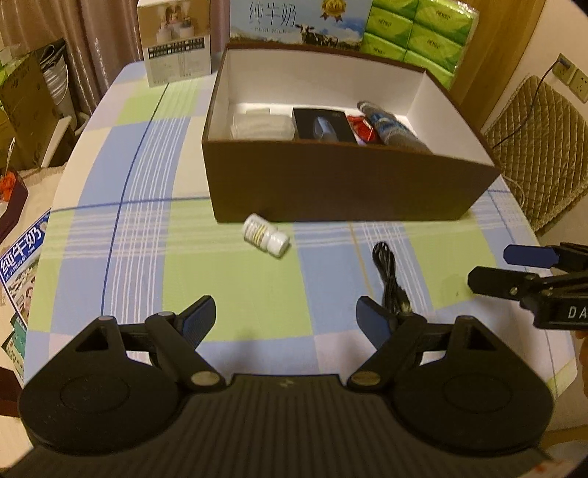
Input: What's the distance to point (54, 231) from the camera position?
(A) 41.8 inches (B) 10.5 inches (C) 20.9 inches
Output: B
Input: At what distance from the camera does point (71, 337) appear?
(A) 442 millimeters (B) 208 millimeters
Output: B
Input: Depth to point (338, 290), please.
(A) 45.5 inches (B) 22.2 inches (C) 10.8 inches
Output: C
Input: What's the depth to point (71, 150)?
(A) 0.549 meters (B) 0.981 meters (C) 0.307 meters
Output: B
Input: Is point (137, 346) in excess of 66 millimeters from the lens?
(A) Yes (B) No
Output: A
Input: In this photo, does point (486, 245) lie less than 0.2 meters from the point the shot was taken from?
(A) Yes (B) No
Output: B
